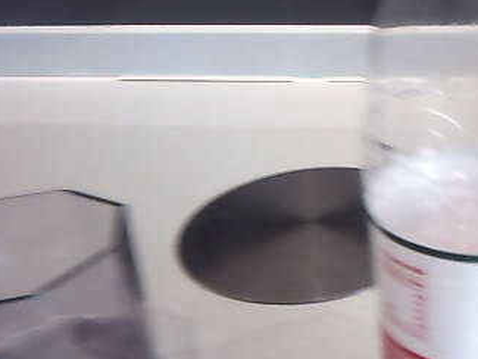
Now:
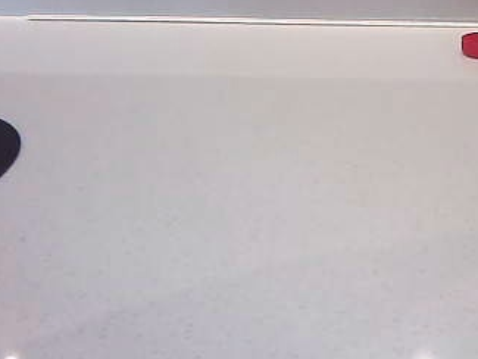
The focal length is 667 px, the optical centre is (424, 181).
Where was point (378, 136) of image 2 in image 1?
out of view
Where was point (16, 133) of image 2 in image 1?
hidden
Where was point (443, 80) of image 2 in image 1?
out of view
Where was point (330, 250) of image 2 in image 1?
out of view
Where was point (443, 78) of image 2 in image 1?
out of view
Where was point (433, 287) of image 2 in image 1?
out of view
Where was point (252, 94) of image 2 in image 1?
out of view
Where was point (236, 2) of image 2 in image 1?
out of view
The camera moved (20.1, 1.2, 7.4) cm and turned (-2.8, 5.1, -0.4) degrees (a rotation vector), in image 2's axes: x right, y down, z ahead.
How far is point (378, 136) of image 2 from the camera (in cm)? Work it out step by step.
Match in image 1: out of view, so can't triangulate
Depth by eye ≈ 41.4 cm
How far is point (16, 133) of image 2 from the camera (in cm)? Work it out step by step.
Match in image 1: hidden, so can't triangulate
Depth by eye ≈ 40.7 cm
